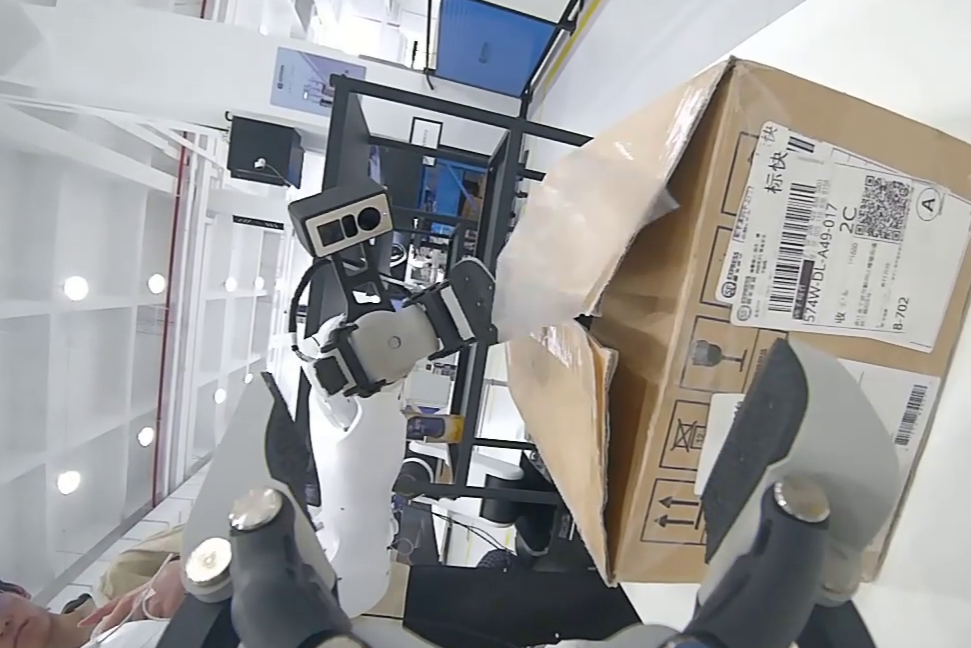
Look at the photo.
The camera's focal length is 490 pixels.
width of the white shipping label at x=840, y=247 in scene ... 8.3 cm
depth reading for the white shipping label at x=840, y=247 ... 21.9 cm
